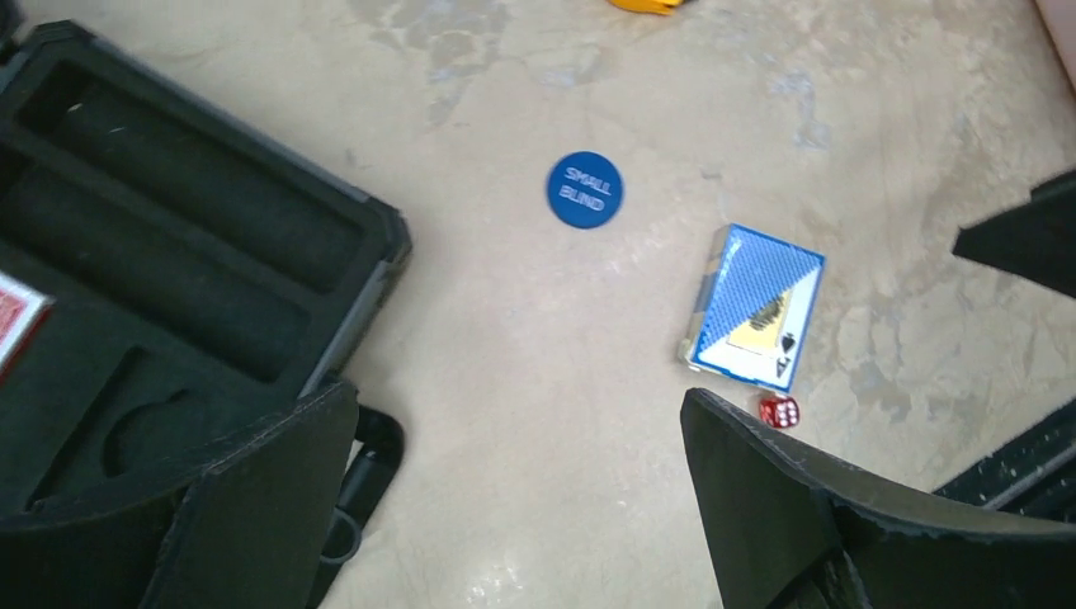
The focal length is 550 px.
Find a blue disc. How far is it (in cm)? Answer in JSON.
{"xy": [584, 189], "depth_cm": 34.4}
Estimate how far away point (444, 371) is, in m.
0.33
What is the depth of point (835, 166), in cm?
36.8
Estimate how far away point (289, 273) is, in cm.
29.4
